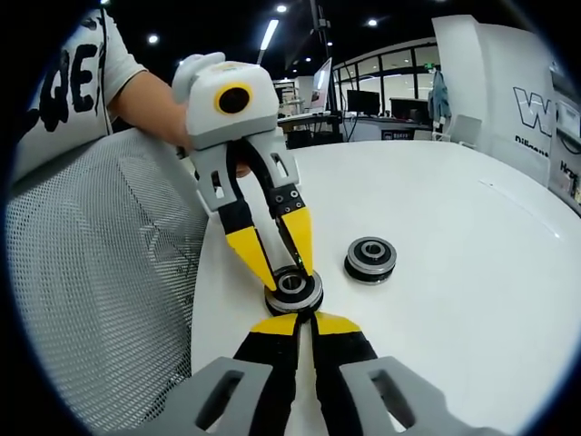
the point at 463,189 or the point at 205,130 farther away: the point at 463,189
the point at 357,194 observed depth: 0.283 m
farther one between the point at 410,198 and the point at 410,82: the point at 410,82
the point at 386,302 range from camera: 0.126 m
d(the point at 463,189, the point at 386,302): 0.323 m
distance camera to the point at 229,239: 0.124 m
